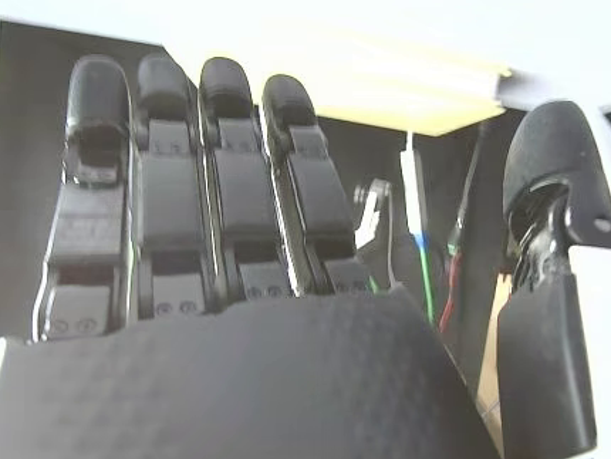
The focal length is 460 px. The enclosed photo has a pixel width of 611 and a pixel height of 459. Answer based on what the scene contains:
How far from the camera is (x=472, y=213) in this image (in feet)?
2.962

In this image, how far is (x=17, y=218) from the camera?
564mm

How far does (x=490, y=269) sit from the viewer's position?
3.122 feet

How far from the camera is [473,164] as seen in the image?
2.881ft

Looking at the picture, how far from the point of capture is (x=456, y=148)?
0.856 meters

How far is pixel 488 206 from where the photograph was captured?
91.8 centimetres

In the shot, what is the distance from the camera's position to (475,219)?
2.986 ft

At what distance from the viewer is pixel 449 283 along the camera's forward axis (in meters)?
0.899

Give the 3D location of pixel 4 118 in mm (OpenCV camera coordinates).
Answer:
(-346, -128, 553)

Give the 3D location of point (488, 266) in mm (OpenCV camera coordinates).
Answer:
(394, 80, 947)

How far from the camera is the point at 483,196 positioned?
91.1 cm

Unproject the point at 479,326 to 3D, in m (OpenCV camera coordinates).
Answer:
(0.384, 0.214, 0.965)
